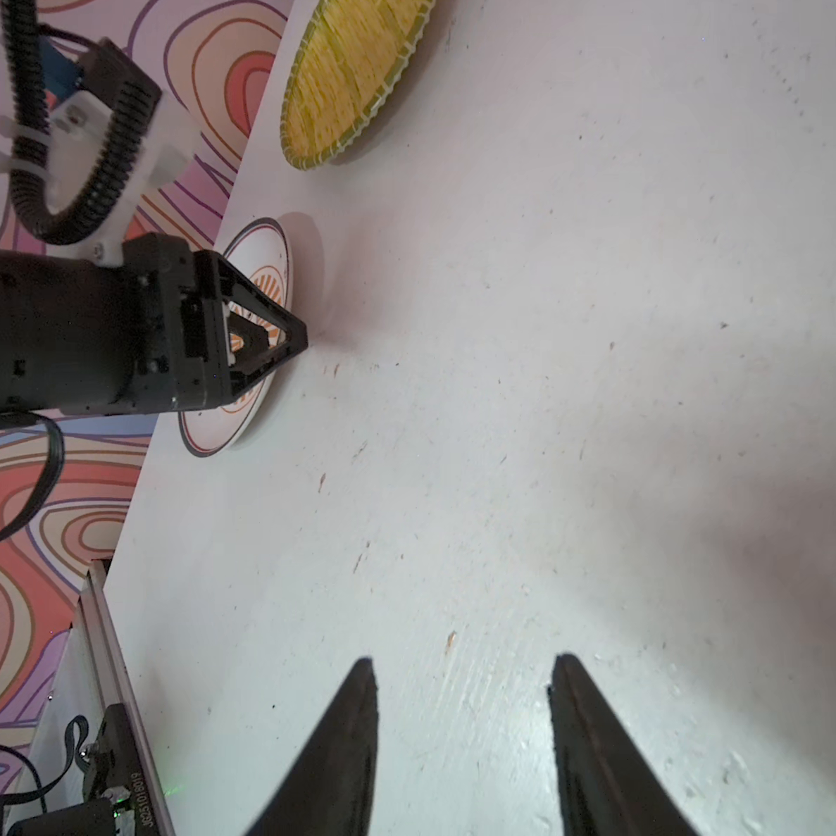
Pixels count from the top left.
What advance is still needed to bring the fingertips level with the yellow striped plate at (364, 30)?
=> Approximately 36.1 centimeters.
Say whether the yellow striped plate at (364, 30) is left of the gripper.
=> yes
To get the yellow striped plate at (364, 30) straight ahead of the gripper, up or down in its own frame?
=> Up.
